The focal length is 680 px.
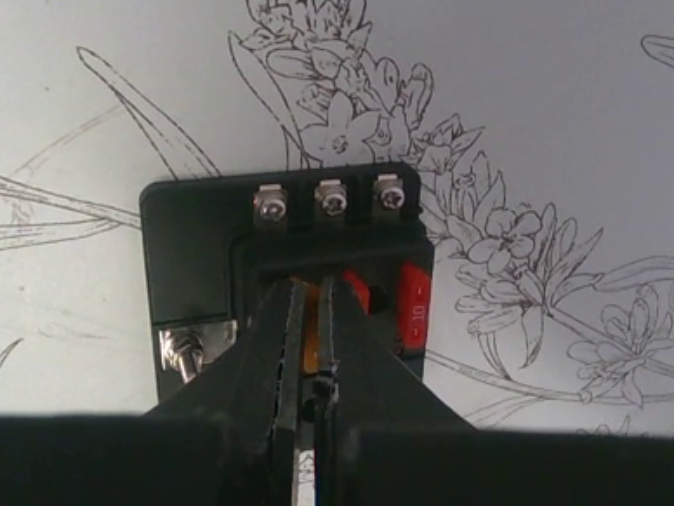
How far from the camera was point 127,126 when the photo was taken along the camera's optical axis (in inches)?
5.96

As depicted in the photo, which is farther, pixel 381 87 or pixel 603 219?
pixel 603 219

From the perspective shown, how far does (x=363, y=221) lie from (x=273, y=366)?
0.08 meters

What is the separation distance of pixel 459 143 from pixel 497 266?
0.140ft

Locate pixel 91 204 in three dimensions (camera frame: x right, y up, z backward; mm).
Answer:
(-57, 11, -157)

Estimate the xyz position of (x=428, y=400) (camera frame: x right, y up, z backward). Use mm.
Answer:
(11, -18, -85)

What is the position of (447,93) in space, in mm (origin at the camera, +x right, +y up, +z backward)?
(28, 41, -174)

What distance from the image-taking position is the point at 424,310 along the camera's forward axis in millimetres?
169

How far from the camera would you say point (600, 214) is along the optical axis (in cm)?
20.8

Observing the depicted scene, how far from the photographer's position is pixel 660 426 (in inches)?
10.35

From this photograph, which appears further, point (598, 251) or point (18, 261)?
point (598, 251)

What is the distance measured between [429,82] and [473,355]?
0.09 m

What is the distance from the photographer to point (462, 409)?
0.23 meters

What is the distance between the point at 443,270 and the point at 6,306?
11.6 centimetres

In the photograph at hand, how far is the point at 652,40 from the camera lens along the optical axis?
187mm

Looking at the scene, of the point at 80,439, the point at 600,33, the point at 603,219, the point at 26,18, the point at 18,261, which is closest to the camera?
the point at 80,439

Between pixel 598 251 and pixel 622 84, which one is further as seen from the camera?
pixel 598 251

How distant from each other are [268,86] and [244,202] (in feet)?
0.09

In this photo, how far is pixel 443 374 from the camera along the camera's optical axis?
21.6cm

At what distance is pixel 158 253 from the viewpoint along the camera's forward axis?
0.536 ft

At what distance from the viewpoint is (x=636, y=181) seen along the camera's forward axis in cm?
20.7

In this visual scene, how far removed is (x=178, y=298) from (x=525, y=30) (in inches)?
4.38

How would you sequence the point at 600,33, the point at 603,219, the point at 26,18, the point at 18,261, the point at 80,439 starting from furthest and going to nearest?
the point at 603,219
the point at 600,33
the point at 18,261
the point at 26,18
the point at 80,439
